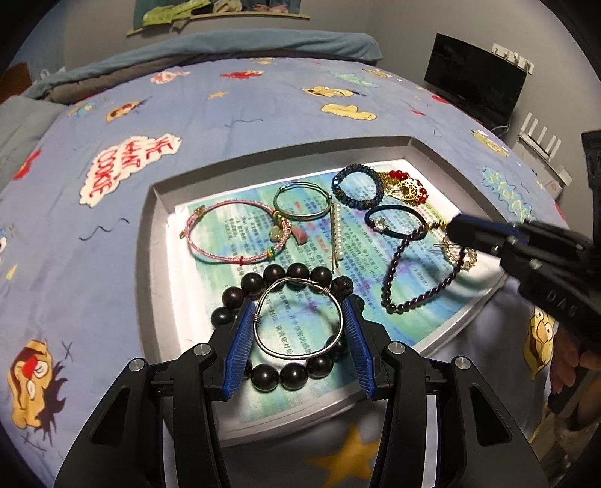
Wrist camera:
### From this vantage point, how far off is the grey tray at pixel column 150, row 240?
~14.2 cm

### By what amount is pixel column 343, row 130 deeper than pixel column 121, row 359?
~19.6 cm

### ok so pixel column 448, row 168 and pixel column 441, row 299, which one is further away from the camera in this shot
pixel column 448, row 168

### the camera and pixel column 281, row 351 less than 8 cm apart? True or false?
false

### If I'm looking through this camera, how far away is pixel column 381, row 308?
~14.5 cm

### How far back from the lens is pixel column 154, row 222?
~15.4 cm

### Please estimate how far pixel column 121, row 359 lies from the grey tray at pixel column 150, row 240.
~8.8 cm

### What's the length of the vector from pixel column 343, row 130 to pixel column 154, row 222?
~27.5 cm

